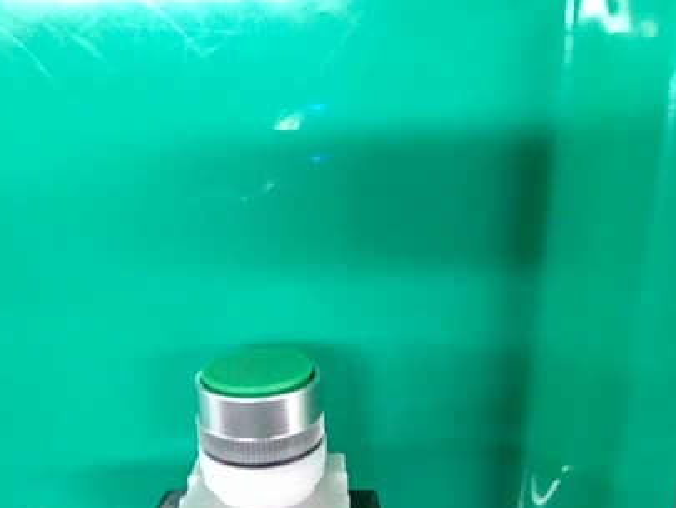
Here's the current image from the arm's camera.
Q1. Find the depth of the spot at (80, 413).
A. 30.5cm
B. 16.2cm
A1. B. 16.2cm

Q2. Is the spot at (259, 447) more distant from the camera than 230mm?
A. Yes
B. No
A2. B. No

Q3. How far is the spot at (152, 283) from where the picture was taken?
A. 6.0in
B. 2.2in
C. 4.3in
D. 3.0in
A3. A. 6.0in

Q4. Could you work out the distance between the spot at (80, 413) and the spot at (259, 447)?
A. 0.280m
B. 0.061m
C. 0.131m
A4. B. 0.061m

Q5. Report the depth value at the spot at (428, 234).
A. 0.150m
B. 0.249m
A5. A. 0.150m

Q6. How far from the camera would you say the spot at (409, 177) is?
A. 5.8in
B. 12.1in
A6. A. 5.8in

